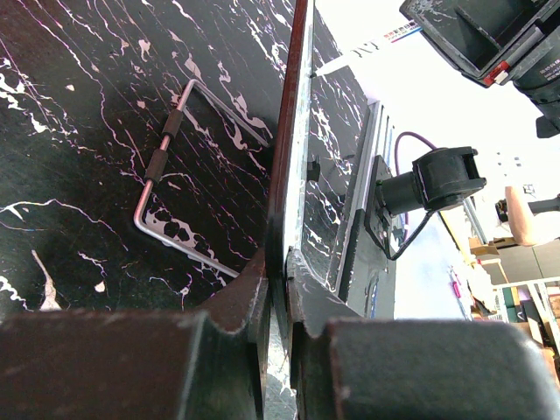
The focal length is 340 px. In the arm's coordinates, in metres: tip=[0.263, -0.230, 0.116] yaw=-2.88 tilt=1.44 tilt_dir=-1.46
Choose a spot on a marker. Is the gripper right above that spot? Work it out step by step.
Marker: pixel (366, 48)
Spot straight below the gripper: (145, 297)
Error right in the picture ≈ 0.077 m
Error up in the picture ≈ 0.202 m
Picture right, in the arm's axes = (cos(yaw), sin(yaw)) = (cos(-2.88), sin(-2.88)) = (-0.966, -0.259)
Picture up, in the arm's axes = (-sin(yaw), cos(yaw)) = (0.259, -0.966)
Move = error right × picture right + error up × picture up = 0.077 × (-0.966, -0.259) + 0.202 × (0.259, -0.966) = (-0.022, -0.215) m
Goal = tip + move = (0.263, -0.230) + (-0.022, -0.215) = (0.241, -0.445) m
Length of the move = √((-0.022)² + (-0.215)²) = 0.216 m
Lined up (within 0.02 m)? 0.216 ≥ 0.02, so no
